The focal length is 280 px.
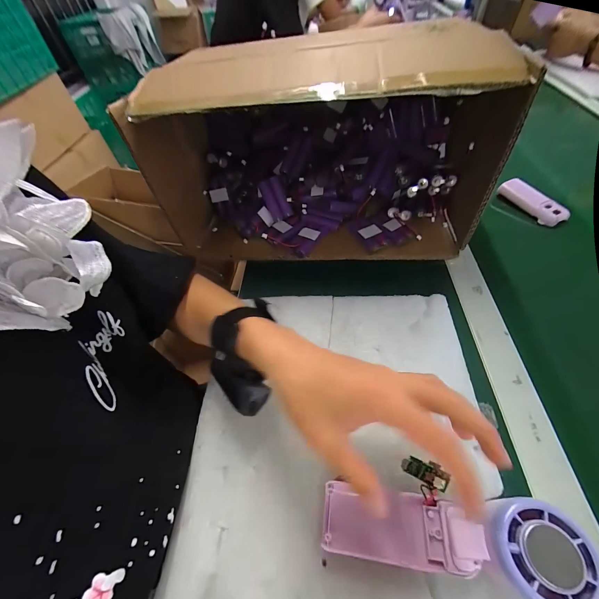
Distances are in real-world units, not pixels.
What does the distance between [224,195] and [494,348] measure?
45.1cm

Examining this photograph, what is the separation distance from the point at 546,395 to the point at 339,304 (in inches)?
17.79

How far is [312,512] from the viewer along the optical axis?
0.235 metres

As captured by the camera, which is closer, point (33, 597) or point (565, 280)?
point (33, 597)

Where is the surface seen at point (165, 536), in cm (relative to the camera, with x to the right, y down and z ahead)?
(-10.1, 17.9, 20.9)

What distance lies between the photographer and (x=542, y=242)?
0.464m

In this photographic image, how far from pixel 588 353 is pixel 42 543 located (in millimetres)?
690

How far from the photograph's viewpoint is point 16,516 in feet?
0.445

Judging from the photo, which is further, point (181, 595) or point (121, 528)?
point (181, 595)

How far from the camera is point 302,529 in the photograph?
230 millimetres

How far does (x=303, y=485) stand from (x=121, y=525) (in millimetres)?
137

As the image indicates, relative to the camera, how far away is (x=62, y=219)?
0.156 meters

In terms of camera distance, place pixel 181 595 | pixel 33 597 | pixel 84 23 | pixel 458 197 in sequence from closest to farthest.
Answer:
pixel 33 597 < pixel 181 595 < pixel 458 197 < pixel 84 23

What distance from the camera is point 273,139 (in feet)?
1.544

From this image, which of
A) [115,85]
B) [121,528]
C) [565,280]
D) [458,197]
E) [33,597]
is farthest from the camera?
[115,85]

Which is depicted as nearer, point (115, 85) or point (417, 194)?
point (417, 194)

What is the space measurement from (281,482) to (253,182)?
0.416m

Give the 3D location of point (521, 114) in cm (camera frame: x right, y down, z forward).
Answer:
(21.5, -17.9, 26.8)

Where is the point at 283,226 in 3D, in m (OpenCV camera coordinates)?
(-0.026, -0.116, 0.443)

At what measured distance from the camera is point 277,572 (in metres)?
0.214

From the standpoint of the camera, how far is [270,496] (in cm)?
24.5

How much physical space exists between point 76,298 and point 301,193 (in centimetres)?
38.2

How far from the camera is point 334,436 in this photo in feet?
0.571
